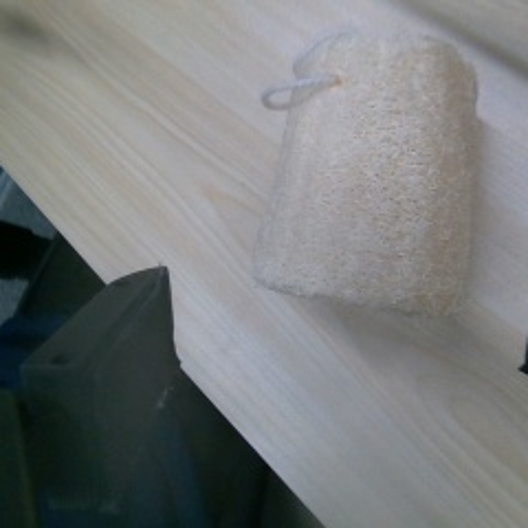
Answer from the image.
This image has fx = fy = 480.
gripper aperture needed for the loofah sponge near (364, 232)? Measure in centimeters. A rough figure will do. 5 cm
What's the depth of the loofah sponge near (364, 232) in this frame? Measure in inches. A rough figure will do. 5 in
